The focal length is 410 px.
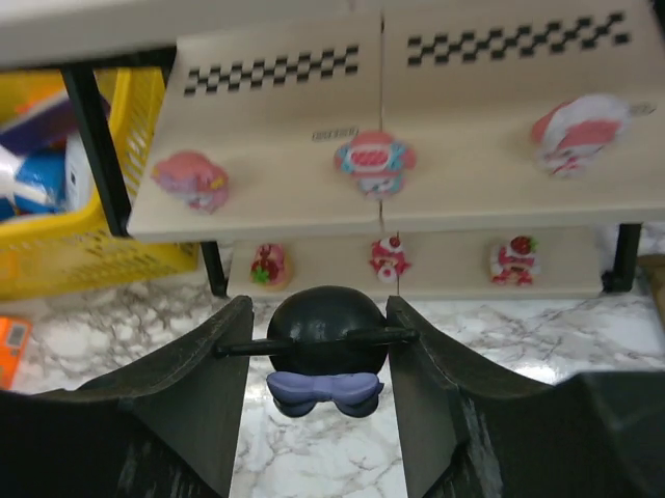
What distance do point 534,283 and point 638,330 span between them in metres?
0.125

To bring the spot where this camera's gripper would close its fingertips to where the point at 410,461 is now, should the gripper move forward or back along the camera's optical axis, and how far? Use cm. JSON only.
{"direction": "back", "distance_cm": 4.6}

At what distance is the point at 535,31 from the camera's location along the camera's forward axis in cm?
36.1

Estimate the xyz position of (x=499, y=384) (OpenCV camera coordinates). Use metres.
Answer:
(0.028, 0.023, 0.070)

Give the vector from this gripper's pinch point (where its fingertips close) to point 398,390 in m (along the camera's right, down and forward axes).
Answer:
(0.024, 0.021, -0.030)

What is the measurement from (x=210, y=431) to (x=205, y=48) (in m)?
0.455

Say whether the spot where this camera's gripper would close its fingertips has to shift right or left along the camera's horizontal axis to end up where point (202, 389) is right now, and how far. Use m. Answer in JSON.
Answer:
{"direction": "left", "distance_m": 0.023}

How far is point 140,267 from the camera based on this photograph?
0.548 m

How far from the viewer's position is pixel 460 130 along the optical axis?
1.107 feet

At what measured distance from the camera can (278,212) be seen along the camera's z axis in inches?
13.45

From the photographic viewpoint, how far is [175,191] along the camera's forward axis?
1.035 ft

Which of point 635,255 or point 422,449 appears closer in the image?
point 422,449

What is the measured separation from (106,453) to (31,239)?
430mm

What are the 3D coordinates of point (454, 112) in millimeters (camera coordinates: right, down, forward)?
(101, -118, 346)

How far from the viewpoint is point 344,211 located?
0.329m

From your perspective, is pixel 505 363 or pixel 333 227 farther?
pixel 505 363

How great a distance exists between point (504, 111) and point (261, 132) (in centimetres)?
21.4

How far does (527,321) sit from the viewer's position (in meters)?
0.486

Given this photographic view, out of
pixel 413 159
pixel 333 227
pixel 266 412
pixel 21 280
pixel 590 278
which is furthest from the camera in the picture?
pixel 21 280

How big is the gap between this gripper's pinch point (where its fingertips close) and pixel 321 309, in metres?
0.026

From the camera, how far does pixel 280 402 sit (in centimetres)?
12.0

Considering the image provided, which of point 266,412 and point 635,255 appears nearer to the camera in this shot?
point 635,255

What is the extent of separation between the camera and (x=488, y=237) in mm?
508

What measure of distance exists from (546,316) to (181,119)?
465 millimetres

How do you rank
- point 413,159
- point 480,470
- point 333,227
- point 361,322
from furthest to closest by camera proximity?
point 333,227 > point 413,159 > point 361,322 > point 480,470

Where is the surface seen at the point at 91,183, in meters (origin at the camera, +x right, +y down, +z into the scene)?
(-0.349, -0.098, 0.580)

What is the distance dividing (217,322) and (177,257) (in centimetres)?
46.8
